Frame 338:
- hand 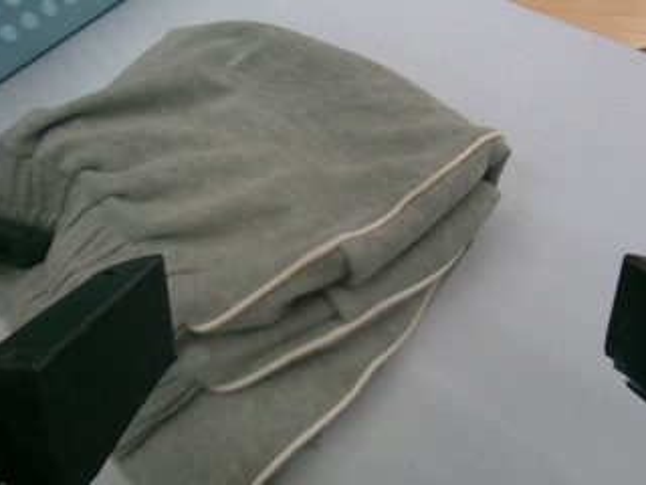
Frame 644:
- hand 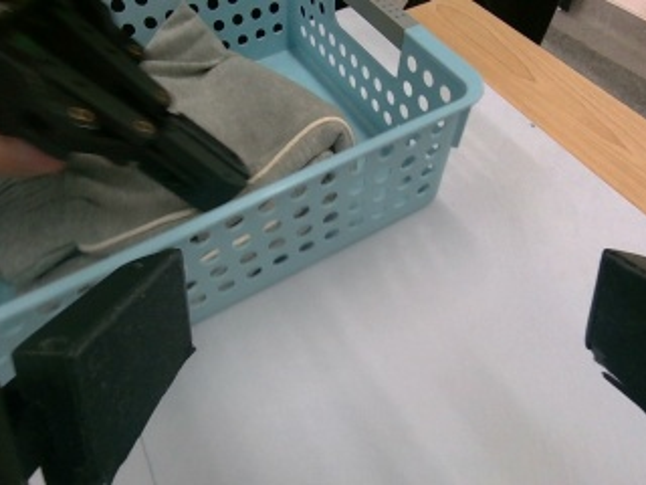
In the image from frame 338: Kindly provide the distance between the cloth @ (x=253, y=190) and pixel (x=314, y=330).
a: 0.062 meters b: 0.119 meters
a
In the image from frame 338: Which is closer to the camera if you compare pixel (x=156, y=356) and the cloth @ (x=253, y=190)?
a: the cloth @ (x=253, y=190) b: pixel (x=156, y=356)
b
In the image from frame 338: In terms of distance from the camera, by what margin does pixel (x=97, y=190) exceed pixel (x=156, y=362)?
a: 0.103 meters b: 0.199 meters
a
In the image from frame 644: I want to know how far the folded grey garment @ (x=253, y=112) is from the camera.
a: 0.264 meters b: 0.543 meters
a
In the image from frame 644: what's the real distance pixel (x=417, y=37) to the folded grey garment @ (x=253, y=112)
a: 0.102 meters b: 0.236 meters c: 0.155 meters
a
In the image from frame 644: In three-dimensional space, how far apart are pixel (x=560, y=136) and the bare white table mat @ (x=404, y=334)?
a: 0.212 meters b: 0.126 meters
a
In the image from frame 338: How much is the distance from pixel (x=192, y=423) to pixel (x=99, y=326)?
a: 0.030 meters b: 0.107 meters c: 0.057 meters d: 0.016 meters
b
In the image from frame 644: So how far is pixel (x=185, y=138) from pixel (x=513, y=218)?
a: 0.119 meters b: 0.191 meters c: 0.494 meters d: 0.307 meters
b
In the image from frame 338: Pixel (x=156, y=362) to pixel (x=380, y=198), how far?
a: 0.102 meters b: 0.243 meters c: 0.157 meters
a
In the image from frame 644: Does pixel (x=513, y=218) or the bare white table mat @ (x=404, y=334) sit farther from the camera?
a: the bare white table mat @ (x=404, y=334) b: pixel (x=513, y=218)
b
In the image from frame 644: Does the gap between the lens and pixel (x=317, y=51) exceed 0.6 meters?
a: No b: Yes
a
